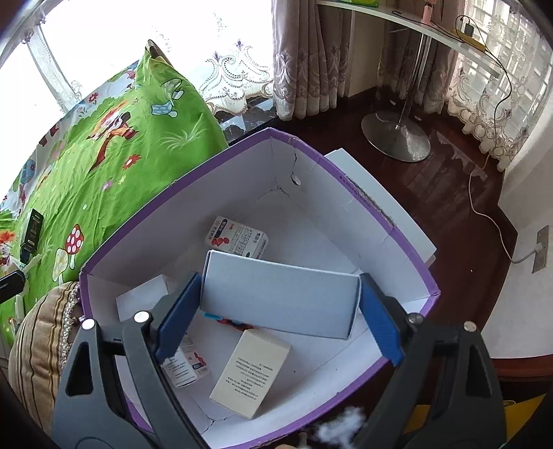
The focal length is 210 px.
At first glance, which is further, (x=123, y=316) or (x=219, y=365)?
(x=219, y=365)

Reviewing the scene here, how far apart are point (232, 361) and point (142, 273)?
0.178m

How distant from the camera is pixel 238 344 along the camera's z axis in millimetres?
183

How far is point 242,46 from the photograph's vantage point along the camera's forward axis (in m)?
0.746

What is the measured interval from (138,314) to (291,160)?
0.727ft

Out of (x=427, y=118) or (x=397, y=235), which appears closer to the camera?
(x=397, y=235)

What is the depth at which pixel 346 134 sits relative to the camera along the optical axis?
1056 mm

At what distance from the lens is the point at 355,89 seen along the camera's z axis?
3.541 feet

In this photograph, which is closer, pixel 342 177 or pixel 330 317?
pixel 330 317

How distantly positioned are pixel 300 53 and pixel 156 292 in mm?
918

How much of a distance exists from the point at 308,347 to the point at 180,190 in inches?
9.09

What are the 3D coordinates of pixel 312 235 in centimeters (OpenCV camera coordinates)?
(4.4, 2.8, 28.5)

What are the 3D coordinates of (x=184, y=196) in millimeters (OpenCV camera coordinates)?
(-106, -21, 218)

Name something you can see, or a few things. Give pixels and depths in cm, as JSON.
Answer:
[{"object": "open purple-rimmed carton", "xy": [346, 180], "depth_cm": 18.6}, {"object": "red-printed medicine box", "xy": [237, 238], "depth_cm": 24.9}, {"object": "plain white box", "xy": [143, 301], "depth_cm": 19.2}, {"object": "long white box", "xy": [280, 297], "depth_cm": 10.2}]

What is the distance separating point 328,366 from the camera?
0.630ft

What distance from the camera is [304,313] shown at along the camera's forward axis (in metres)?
0.099

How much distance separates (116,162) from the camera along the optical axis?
255 millimetres

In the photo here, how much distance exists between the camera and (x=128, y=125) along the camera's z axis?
1.006 ft
